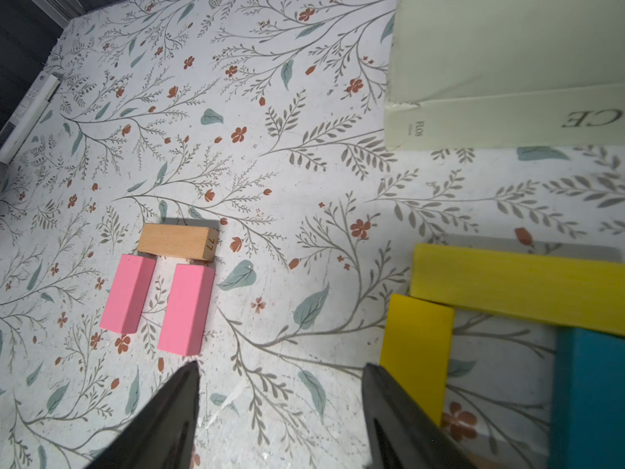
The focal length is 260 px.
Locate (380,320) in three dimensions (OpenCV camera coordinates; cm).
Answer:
(3.9, 4.8, 16.3)

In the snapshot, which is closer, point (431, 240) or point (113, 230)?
point (431, 240)

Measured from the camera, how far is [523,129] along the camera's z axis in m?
0.157

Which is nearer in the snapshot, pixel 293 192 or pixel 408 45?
pixel 408 45

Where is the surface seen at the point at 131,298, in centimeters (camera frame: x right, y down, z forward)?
(-15.3, 5.0, 20.5)

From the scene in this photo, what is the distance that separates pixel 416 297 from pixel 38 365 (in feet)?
1.146

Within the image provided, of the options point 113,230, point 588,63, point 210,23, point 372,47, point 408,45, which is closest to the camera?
point 588,63

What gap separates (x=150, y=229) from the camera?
0.722 feet

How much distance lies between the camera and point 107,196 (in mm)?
273

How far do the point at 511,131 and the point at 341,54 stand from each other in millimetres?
146

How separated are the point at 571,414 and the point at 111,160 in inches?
16.31

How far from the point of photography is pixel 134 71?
329mm

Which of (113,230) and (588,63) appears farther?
(113,230)

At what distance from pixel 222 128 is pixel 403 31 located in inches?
6.58

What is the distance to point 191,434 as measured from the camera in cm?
7.8

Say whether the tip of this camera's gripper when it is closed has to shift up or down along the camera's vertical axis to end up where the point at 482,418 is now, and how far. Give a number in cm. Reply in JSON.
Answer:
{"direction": "down", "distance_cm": 3.4}

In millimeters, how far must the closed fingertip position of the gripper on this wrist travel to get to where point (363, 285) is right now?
89

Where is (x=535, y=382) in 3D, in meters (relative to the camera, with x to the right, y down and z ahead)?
(0.104, 0.065, 0.138)

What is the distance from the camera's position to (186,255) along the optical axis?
0.661 ft

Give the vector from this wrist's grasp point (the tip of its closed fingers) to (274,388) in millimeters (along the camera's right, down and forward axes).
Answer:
(-15, 43, 73)

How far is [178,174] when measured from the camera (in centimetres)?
24.9

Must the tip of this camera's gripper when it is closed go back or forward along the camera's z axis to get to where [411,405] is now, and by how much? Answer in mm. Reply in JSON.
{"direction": "back", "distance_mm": 17}

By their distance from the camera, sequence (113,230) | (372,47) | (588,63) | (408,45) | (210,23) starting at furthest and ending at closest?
1. (210,23)
2. (113,230)
3. (372,47)
4. (408,45)
5. (588,63)

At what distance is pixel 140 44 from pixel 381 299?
44.8 cm

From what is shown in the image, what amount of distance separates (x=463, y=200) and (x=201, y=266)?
182 mm

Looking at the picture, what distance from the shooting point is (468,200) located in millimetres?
169

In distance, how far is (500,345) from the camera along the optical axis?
145 mm
